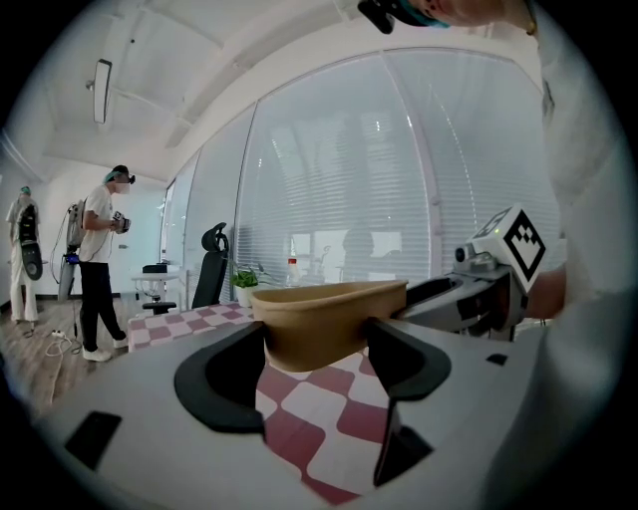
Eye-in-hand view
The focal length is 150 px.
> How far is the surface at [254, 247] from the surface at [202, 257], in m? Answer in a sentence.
The surface at [254, 247] and the surface at [202, 257] are 0.710 m apart.
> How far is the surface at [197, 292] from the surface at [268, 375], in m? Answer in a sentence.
The surface at [197, 292] and the surface at [268, 375] are 0.957 m apart.
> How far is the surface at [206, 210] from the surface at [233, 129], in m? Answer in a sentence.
The surface at [206, 210] and the surface at [233, 129] are 0.822 m apart.
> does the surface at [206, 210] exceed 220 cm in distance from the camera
No
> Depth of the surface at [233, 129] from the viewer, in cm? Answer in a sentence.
The surface at [233, 129] lies at roughly 109.3 cm from the camera.
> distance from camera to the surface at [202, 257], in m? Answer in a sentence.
The surface at [202, 257] appears at a camera distance of 1.159 m.
